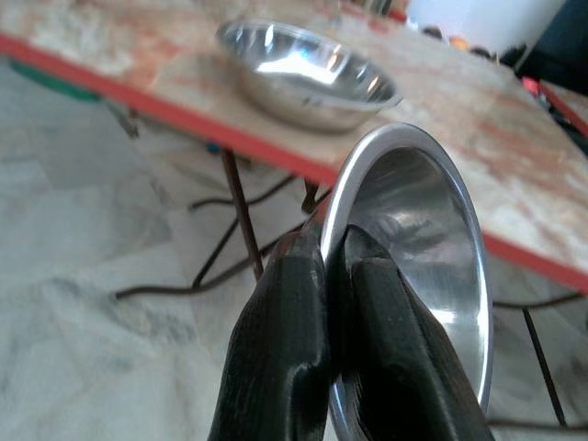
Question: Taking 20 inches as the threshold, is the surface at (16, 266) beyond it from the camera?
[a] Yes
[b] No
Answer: a

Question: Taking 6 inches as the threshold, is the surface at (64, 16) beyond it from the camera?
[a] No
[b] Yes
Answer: b

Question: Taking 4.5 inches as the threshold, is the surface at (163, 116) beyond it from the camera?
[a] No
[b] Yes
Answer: b

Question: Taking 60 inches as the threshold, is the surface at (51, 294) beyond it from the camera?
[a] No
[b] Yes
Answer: a

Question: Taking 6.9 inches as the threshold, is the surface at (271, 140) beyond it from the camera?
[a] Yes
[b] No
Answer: a

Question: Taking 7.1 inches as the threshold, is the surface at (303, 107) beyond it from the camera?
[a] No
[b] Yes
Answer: b

